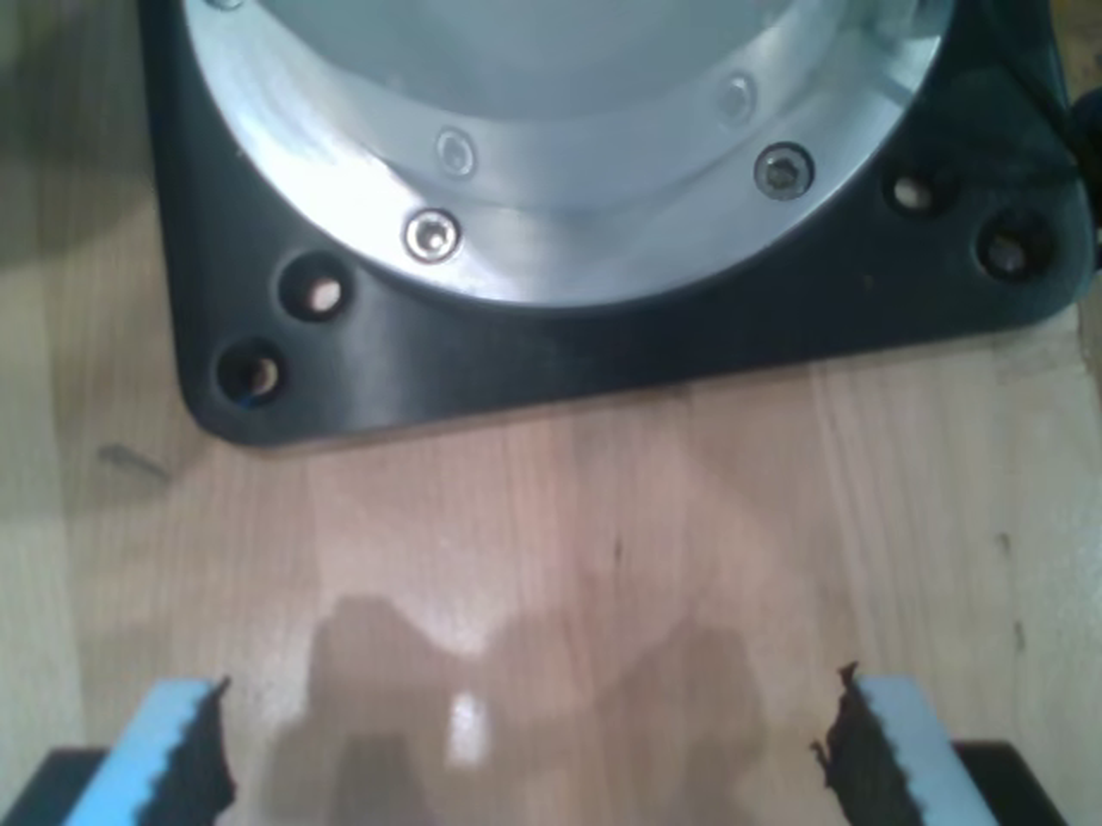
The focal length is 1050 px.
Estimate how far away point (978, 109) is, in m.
0.15
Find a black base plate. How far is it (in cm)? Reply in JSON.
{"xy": [870, 276], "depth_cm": 16.1}
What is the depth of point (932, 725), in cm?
11.3
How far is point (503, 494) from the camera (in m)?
0.17
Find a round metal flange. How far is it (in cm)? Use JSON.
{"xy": [594, 138], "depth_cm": 10.9}
